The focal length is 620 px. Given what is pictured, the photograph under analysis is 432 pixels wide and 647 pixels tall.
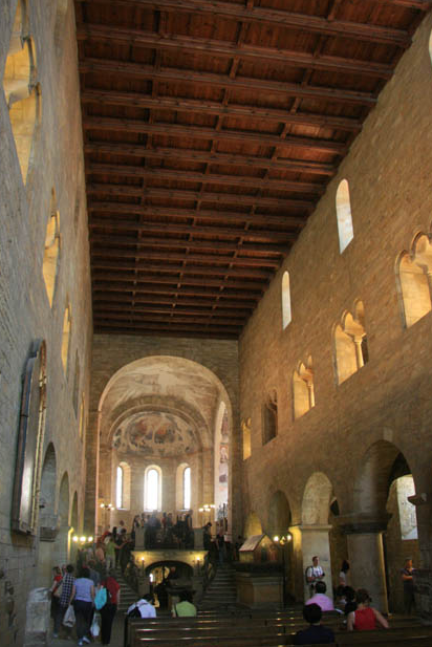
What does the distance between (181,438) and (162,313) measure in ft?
43.7

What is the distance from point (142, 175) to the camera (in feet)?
52.4

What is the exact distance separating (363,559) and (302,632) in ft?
25.9

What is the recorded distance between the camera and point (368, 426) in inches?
499

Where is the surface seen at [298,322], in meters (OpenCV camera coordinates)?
(2.37, -0.03, 17.86)

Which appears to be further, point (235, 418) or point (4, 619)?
point (235, 418)

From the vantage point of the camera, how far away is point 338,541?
67.5ft

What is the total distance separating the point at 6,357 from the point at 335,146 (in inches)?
436

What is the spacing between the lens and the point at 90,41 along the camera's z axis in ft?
40.5

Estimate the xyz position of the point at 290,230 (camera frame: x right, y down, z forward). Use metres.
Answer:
(2.30, -2.86, 19.11)

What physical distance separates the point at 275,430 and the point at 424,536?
35.3 ft

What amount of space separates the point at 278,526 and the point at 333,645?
15216 mm

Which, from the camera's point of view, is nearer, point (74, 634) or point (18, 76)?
point (18, 76)

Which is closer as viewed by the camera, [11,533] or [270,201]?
[11,533]

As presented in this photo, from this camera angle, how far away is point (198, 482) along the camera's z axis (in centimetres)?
3308

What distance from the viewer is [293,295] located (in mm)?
18574

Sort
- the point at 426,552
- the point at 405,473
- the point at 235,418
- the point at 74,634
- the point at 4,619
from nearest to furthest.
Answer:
the point at 4,619 → the point at 426,552 → the point at 74,634 → the point at 405,473 → the point at 235,418

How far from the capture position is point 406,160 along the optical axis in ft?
38.6

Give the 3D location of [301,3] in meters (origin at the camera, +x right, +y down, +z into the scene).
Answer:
(1.60, -5.97, 11.76)

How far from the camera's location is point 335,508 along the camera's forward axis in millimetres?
21216

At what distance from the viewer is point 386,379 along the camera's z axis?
12.0 meters

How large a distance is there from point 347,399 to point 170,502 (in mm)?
23781

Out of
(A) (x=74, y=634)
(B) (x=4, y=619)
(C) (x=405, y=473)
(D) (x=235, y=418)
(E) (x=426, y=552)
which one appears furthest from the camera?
(D) (x=235, y=418)
